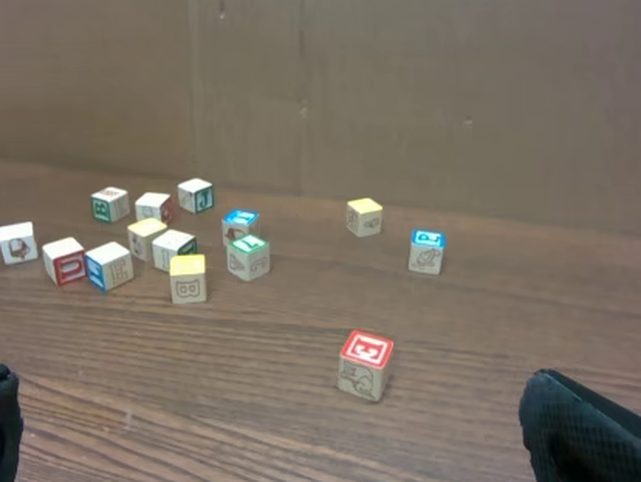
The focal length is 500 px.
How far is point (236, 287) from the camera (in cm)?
46.1
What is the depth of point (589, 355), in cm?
37.6
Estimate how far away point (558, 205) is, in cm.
57.3
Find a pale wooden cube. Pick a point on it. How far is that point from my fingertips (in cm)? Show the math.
Where the fingertips would meet: at (280, 393), depth: about 9.5 cm
Pale wooden cube: at (367, 351), depth: about 33.5 cm
Ahead = object depth - fingertip depth = 33.5 - 9.5 = 24.0 cm
Right of the fingertips: about 5.7 cm
Down from the fingertips: about 6.0 cm
Distance = sqrt(ahead^2 + right^2 + down^2) = sqrt(24.0^2 + 5.7^2 + 6.0^2) = 25.4 cm
